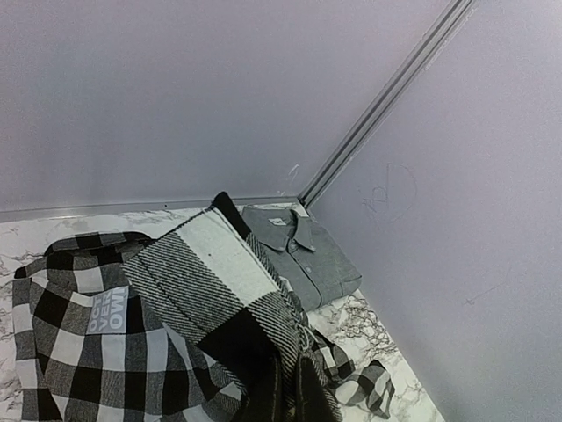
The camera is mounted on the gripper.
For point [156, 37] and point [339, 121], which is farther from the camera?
Point [339, 121] is the farther one.

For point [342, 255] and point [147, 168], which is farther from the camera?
Point [342, 255] is the farther one.

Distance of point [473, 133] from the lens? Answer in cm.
Somewhere near 48.9 centimetres.

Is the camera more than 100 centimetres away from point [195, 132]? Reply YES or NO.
NO.

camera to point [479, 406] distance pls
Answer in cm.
Point [479, 406] sits about 45.8 centimetres away.

